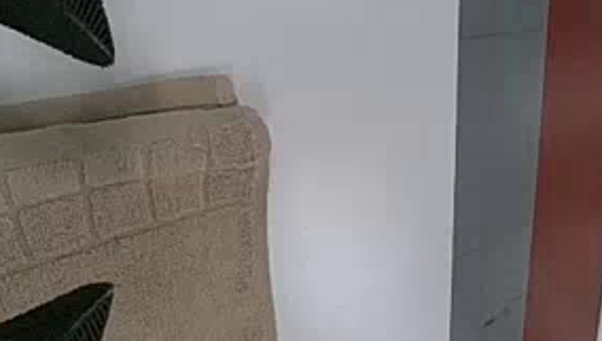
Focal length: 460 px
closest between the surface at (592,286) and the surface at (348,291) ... the surface at (348,291)
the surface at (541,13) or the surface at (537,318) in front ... the surface at (541,13)
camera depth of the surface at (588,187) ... 2.35 m
